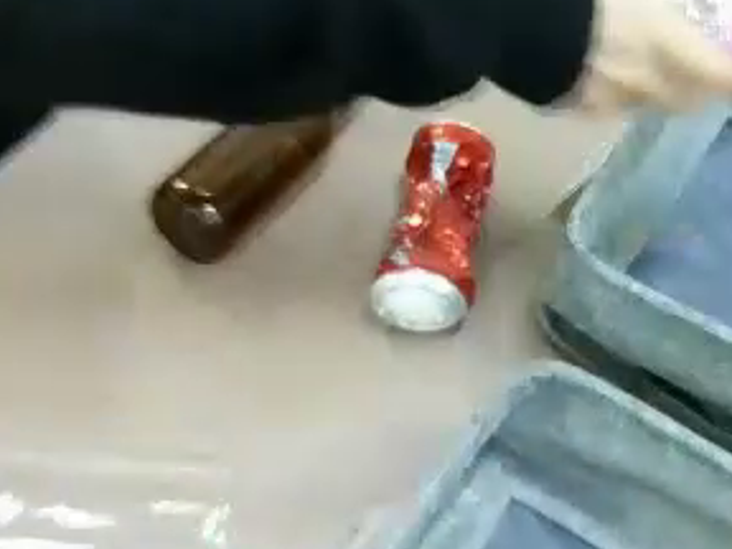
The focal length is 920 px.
Prompt: Teleop here, how wide is the red can so I can set the jaws, in m?
Response: 0.047 m

